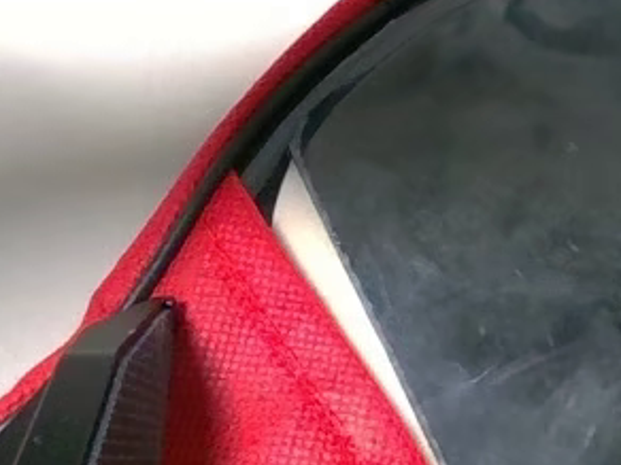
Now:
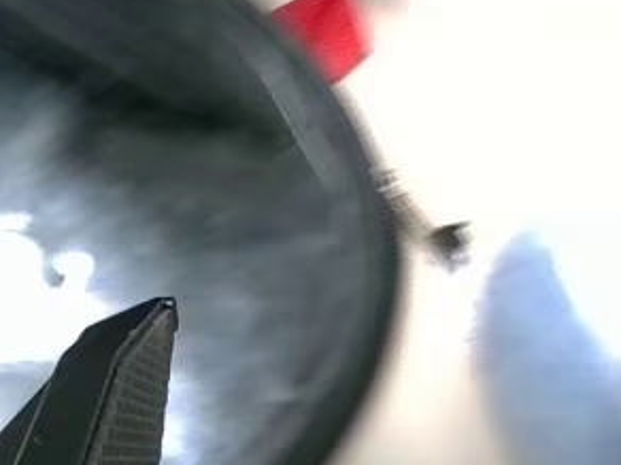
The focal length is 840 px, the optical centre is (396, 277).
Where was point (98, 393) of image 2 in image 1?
on the gripper
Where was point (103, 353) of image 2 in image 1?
on the gripper
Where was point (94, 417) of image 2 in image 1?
on the gripper
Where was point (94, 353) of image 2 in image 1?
on the gripper
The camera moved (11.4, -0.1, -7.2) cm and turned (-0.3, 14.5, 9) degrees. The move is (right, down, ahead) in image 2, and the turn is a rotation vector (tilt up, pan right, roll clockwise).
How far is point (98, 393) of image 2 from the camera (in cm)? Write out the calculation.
Match in image 1: it moves with the camera, so can't triangulate
Depth ≈ 9.6 cm
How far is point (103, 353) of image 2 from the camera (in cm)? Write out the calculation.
Match in image 1: it moves with the camera, so can't triangulate
Depth ≈ 10.3 cm
